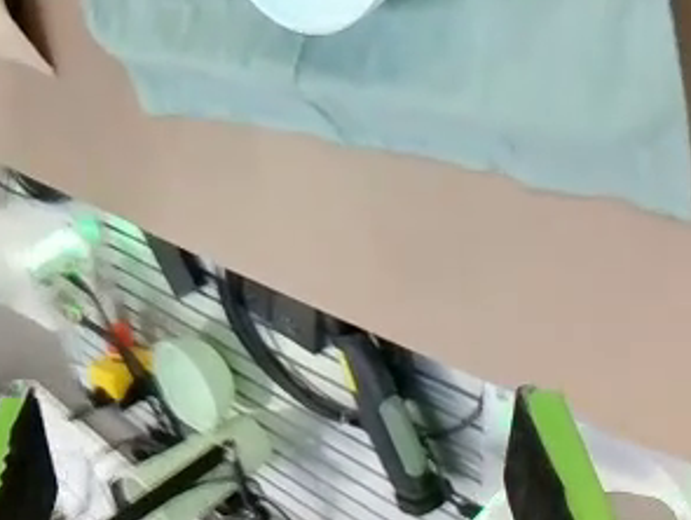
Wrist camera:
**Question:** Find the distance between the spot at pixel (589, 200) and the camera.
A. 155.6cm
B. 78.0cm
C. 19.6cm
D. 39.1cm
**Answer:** D. 39.1cm

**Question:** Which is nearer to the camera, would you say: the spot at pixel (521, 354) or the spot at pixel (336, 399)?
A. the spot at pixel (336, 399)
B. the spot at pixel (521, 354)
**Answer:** B. the spot at pixel (521, 354)

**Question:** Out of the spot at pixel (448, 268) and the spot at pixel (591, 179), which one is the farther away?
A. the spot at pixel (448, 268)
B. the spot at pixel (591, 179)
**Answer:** A. the spot at pixel (448, 268)

